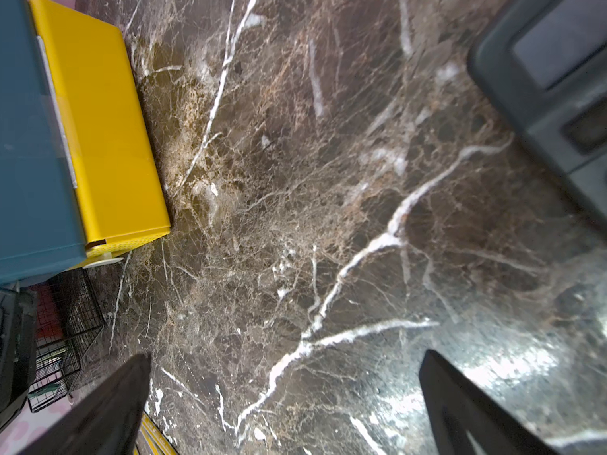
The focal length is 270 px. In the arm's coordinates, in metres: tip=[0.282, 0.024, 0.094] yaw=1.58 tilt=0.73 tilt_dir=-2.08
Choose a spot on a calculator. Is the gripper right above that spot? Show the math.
Calculator: at (583, 82)
Spot straight below the gripper: (368, 292)
Error right in the image: about 0.074 m
Error up in the image: about 0.090 m
Image right, in the arm's axes = (cos(yaw), sin(yaw)) = (cos(1.58), sin(1.58)) = (-0.009, 1.000)
Image up, in the arm's axes = (-sin(yaw), cos(yaw)) = (-1.000, -0.009)
Move = error right * image right + error up * image up = 0.074 * (-0.009, 1.000) + 0.090 * (-1.000, -0.009) = (-0.091, 0.073) m
Goal = tip + move = (0.282, 0.024) + (-0.091, 0.073) = (0.191, 0.097) m
Length of the move = sqrt((-0.091)^2 + 0.073^2) = 0.117 m
Lined up (within 0.02 m)? 0.117 >= 0.02, so no
